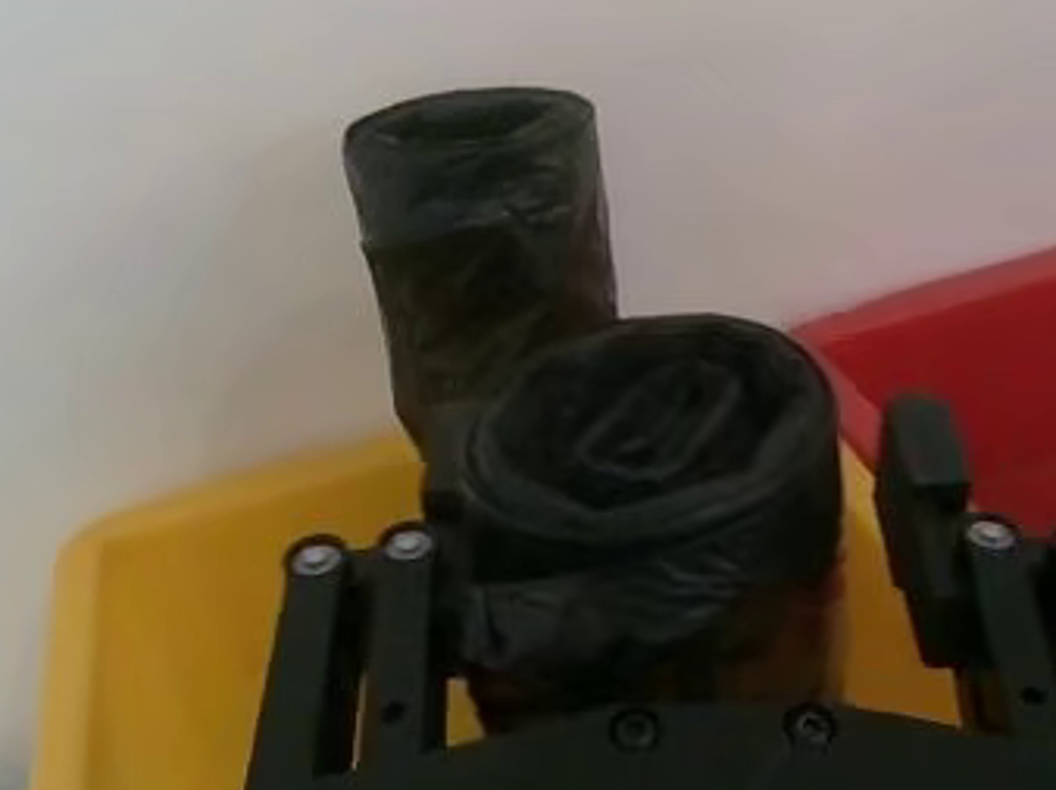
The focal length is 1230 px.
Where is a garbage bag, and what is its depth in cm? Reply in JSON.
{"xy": [479, 188], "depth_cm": 22.1}
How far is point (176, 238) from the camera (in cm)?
26.7
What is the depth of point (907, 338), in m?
0.34
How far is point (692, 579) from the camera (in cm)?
14.6
